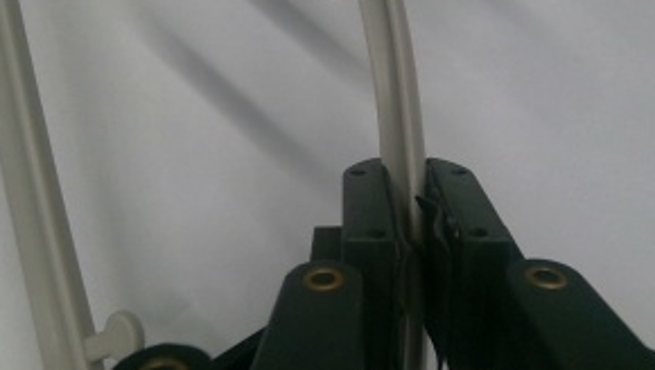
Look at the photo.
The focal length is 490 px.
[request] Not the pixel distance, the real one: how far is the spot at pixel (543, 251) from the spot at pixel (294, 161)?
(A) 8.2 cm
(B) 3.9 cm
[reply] A
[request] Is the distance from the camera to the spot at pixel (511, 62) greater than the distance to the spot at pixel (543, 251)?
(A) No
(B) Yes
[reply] B
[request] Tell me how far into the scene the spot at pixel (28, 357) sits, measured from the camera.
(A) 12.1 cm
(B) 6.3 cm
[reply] A
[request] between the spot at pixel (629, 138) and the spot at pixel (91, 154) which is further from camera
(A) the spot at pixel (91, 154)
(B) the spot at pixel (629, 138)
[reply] B
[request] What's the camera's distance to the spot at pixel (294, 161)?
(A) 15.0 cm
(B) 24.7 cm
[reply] A
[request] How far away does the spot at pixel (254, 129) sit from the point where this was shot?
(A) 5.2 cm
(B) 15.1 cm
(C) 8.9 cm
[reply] B
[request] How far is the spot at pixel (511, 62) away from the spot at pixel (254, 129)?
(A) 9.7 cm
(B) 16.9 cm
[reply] A
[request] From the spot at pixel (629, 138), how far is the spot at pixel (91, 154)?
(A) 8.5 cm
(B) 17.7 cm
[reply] B
